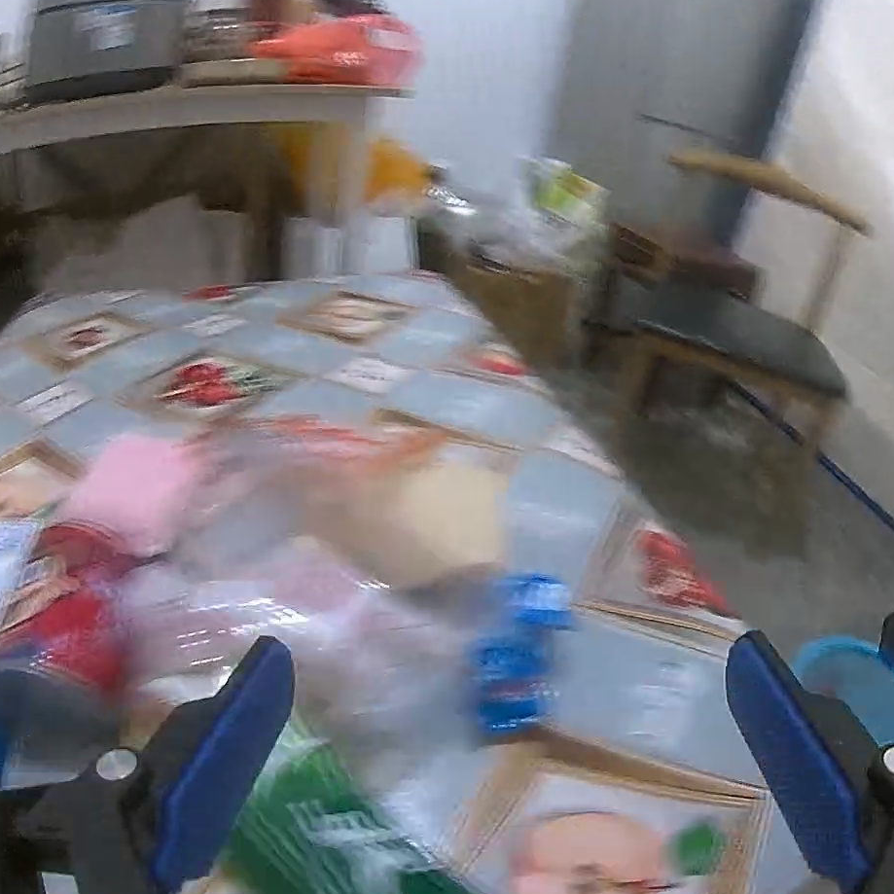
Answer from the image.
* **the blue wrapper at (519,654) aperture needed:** 4cm
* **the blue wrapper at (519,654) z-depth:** 27cm
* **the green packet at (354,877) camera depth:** 14cm
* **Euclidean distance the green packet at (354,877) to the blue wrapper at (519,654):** 14cm
